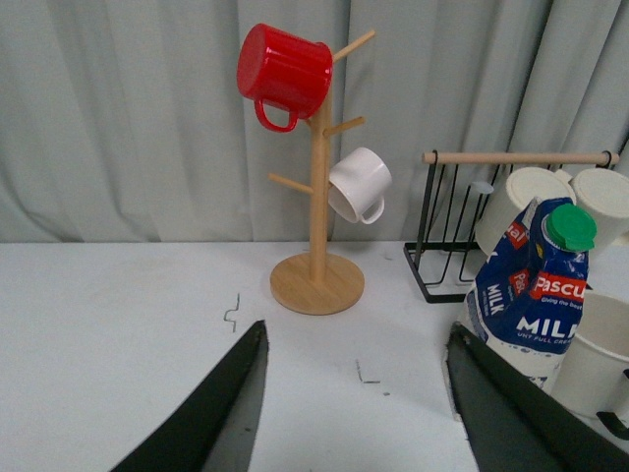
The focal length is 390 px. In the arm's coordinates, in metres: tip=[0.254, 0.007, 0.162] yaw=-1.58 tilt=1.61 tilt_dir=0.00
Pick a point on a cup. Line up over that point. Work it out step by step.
Cup: pixel (600, 358)
Going straight down, the gripper lands: below the image
Offset right in the image ~ 0.235 m
Offset up in the image ~ 0.161 m
Image right, in the arm's axes = (cos(yaw), sin(yaw)) = (cos(-1.58), sin(-1.58)) = (-0.009, -1.000)
Image up, in the arm's axes = (-sin(yaw), cos(yaw)) = (1.000, -0.009)
Move = offset right * image right + offset up * image up = 0.235 * (-0.009, -1.000) + 0.161 * (1.000, -0.009) = (0.159, -0.236) m
Goal = tip + move = (0.254, 0.007) + (0.159, -0.236) = (0.413, -0.229) m
Length of the move = sqrt(0.159**2 + (-0.236)**2) = 0.285 m
Lined up to begin with (within 0.02 m)? 0.285 >= 0.02, so no
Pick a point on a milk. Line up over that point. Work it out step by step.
Milk: pixel (536, 300)
Going straight down, the gripper lands: below the image
Offset right in the image ~ 0.145 m
Offset up in the image ~ 0.136 m
Image right, in the arm's axes = (cos(yaw), sin(yaw)) = (cos(-1.58), sin(-1.58)) = (-0.009, -1.000)
Image up, in the arm's axes = (-sin(yaw), cos(yaw)) = (1.000, -0.009)
Move = offset right * image right + offset up * image up = 0.145 * (-0.009, -1.000) + 0.136 * (1.000, -0.009) = (0.135, -0.146) m
Goal = tip + move = (0.254, 0.007) + (0.135, -0.146) = (0.389, -0.139) m
Length of the move = sqrt(0.135**2 + (-0.146)**2) = 0.199 m
Lined up to begin with (within 0.02 m)? 0.199 >= 0.02, so no
